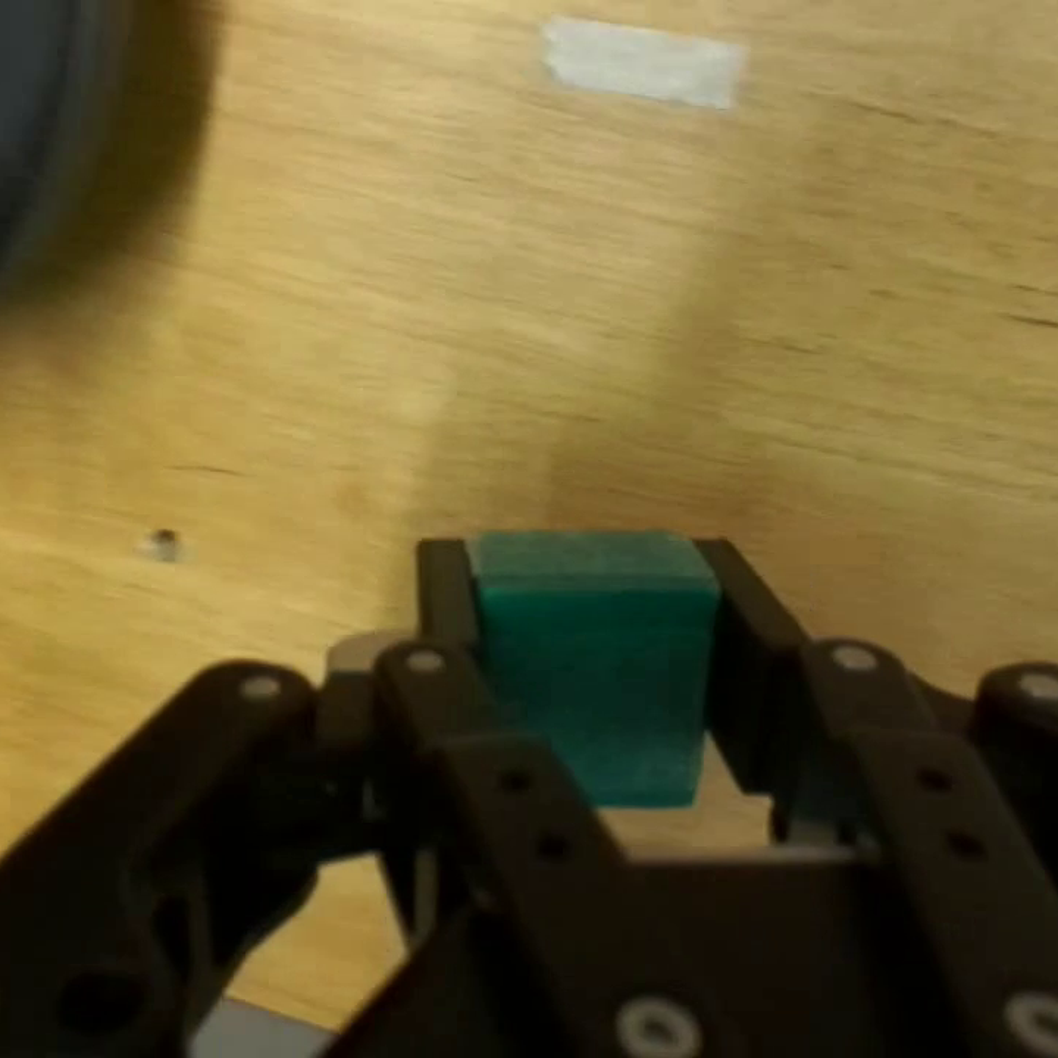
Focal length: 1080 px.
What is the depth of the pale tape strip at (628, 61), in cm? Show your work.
Actual span ~ 4.1 cm
Edge pixels: (544, 49), (739, 77)
Span in pixels = sqrt((739 - 544)**2 + (77 - 49)**2) = 197 px
Depth = focal length * actual span / span in pixels = 1080 * 4.1 / 197 = 22.5 cm
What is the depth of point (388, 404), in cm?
26.8
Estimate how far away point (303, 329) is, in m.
0.266
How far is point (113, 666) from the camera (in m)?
0.314
